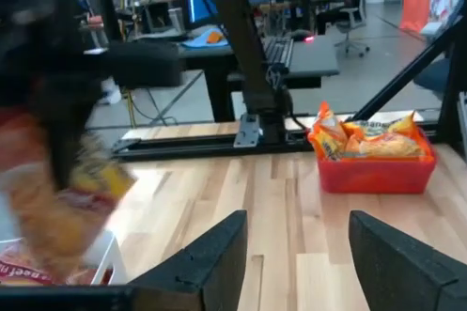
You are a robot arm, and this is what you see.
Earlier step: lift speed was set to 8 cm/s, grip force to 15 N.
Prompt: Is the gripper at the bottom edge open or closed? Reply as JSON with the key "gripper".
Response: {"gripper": "open"}

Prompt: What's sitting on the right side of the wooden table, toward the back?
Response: It's a red bin with shiny orange packets in it.

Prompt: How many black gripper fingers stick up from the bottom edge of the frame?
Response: Two fingers

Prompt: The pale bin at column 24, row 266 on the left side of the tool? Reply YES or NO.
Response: YES

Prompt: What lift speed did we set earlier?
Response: The lift speed was set to 8 cm/s.

